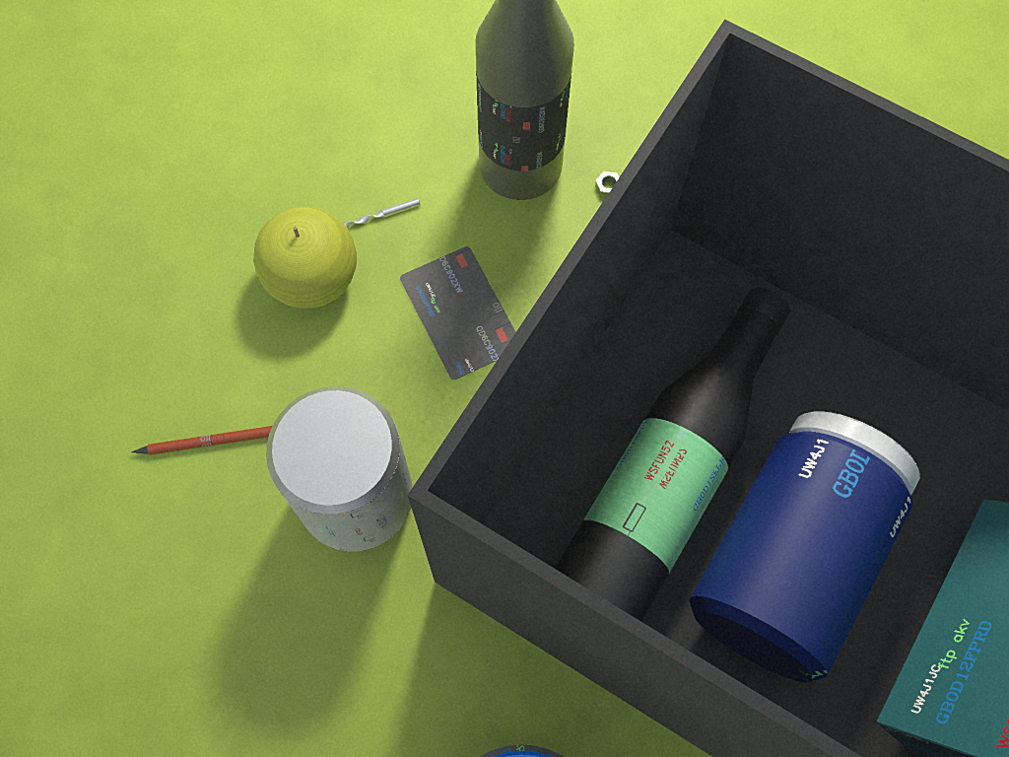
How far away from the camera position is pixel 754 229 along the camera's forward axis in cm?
72.6

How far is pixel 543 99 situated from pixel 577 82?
15.8 cm

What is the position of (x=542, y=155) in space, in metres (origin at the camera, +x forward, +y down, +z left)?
(0.746, -0.149, -0.025)

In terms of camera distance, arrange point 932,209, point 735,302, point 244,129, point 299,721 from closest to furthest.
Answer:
point 932,209
point 299,721
point 735,302
point 244,129

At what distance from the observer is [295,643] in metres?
0.690

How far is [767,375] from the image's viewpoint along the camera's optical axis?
2.455 ft

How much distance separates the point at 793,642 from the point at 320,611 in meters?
0.285

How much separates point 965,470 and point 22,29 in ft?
2.449

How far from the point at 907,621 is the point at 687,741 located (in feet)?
0.513

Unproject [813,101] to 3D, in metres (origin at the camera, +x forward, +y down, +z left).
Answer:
(0.590, -0.146, -0.163)

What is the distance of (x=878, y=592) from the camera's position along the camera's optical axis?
0.699 m

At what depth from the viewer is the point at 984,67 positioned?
0.837m

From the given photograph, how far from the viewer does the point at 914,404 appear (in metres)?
0.742

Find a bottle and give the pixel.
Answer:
[673,465]

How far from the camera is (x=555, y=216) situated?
79.2cm

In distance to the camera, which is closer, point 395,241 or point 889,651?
point 889,651

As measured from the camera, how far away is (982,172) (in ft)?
1.853

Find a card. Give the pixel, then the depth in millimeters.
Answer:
(459, 311), 766 millimeters

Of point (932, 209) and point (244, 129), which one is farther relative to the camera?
point (244, 129)
